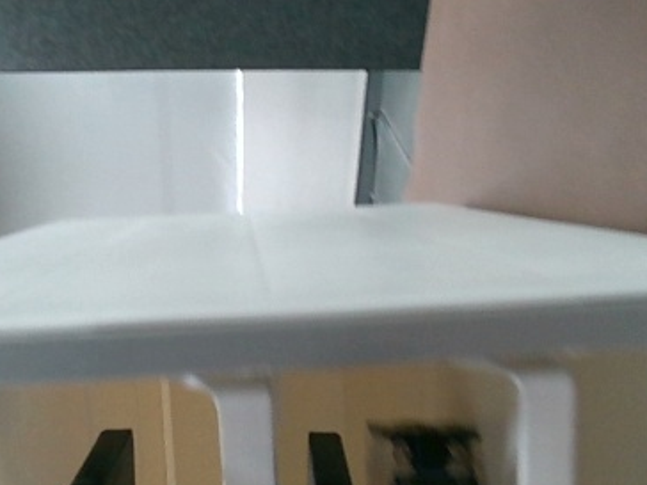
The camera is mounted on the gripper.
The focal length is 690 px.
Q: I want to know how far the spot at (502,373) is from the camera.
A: 159 millimetres
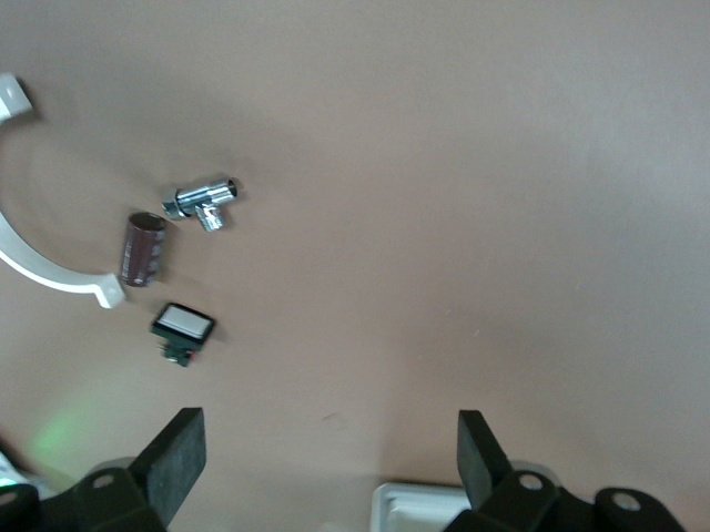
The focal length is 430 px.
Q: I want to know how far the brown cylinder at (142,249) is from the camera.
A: 361 millimetres
